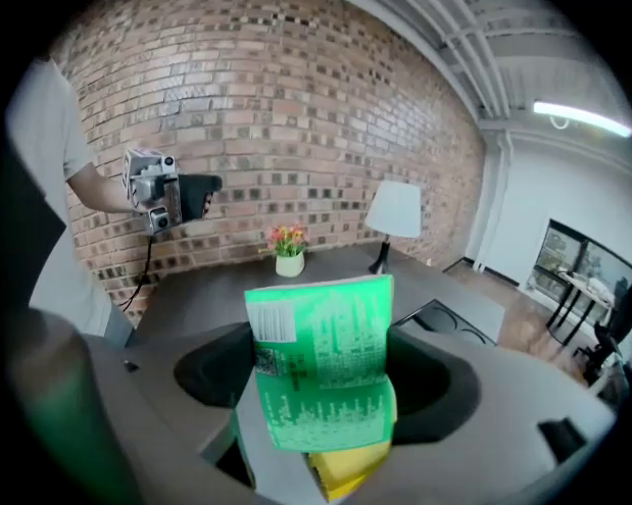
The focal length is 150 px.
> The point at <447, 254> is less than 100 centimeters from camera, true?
no
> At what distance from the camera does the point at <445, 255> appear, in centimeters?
Depth: 182.0 centimeters.
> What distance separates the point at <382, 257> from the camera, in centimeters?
61.5 centimeters or so.
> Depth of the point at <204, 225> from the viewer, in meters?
Somewhere near 0.557 meters.
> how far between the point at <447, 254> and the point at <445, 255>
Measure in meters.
Straight line: 0.091 meters.
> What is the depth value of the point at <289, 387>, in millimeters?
69 millimeters, roughly.
